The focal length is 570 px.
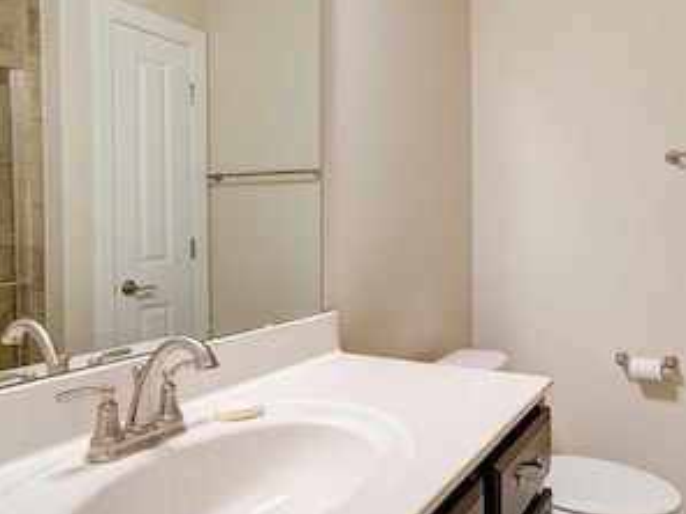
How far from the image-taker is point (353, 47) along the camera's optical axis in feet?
4.87

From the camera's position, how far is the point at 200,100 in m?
1.14

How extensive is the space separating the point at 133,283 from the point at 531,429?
0.74m

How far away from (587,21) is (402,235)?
1.00m

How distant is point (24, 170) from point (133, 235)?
20 cm

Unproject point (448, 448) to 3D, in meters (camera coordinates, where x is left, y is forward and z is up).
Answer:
(-0.16, 0.80, -0.27)

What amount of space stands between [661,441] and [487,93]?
1.36 meters

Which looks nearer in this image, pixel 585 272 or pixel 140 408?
pixel 140 408

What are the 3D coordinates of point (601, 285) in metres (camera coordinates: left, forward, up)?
(-0.91, 1.85, -0.10)

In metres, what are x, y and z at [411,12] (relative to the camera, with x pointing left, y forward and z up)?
(-0.23, 1.71, 0.75)

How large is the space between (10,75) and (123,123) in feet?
0.59

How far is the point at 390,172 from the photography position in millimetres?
1637

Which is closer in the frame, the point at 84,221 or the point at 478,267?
the point at 84,221

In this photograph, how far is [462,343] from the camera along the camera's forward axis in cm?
207

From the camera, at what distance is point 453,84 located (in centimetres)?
196

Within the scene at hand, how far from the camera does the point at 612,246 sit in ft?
5.95

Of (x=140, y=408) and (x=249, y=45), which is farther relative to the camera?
(x=249, y=45)

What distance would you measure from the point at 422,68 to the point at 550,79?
498mm

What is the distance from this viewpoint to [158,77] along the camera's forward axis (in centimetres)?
107

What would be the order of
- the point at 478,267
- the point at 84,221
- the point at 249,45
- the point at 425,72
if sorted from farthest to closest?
the point at 478,267 > the point at 425,72 > the point at 249,45 > the point at 84,221

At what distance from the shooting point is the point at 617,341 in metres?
1.82

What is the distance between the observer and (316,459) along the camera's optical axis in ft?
3.18

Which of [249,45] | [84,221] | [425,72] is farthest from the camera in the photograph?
[425,72]
